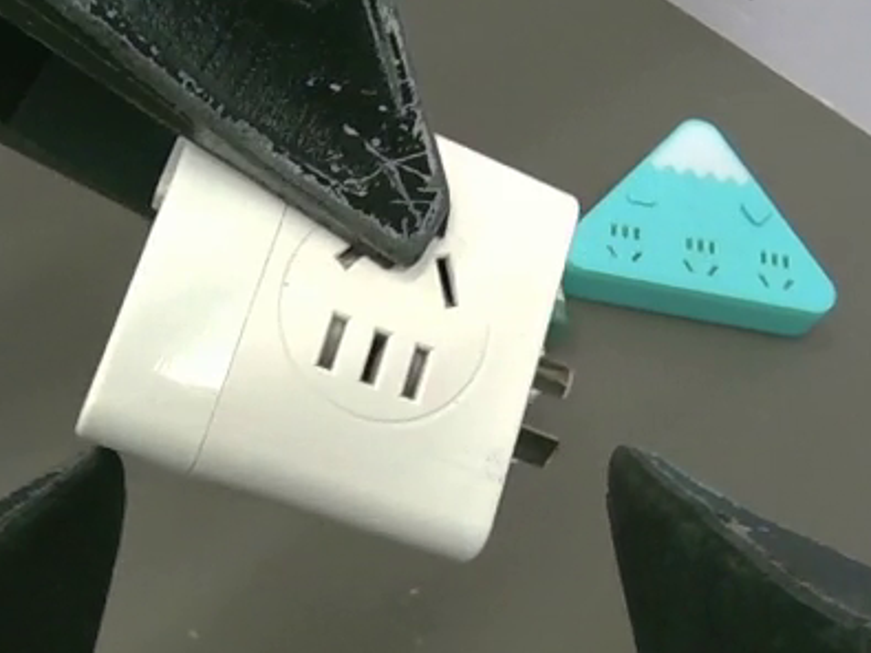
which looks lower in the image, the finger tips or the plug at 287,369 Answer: The finger tips.
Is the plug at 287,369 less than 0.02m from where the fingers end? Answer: No.
